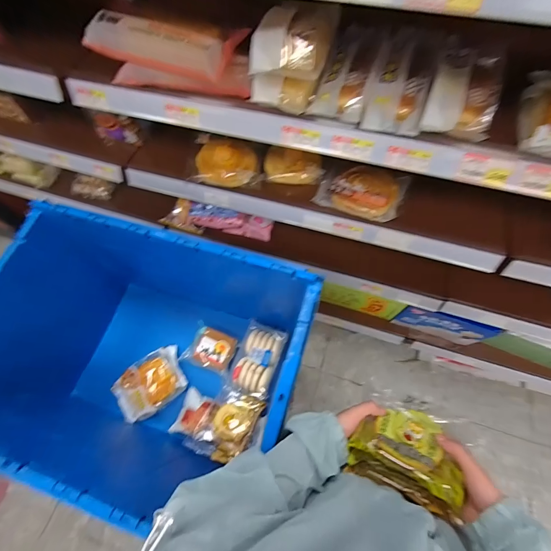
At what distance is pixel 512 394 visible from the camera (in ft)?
4.013

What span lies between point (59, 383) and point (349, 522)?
31.98 inches

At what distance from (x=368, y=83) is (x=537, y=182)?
282mm

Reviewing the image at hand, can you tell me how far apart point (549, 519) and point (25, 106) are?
7.214 ft

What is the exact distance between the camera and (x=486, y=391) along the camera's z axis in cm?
126.3

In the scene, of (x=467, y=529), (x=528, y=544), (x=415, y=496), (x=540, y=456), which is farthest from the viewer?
(x=540, y=456)

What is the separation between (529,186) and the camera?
0.429 meters

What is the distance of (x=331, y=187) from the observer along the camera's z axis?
0.659m

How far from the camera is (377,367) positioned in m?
1.267

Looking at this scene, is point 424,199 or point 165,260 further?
point 165,260

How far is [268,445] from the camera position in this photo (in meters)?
0.408

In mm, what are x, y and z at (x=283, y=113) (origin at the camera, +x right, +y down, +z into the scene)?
(12, -249, 455)

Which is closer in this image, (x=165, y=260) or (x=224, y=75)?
(x=224, y=75)

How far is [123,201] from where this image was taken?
3.695ft

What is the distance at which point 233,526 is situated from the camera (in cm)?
23.3

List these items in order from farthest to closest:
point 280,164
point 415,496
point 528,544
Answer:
1. point 280,164
2. point 415,496
3. point 528,544

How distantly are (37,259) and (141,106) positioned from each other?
1.287ft

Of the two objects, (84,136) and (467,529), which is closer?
(467,529)

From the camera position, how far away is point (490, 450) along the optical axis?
1.096 m

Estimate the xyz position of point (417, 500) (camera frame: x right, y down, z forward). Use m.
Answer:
(0.195, 0.307, 0.405)

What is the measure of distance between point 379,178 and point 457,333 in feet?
2.366

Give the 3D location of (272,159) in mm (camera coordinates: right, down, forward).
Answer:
(-6, -275, 700)

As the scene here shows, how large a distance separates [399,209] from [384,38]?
0.980ft
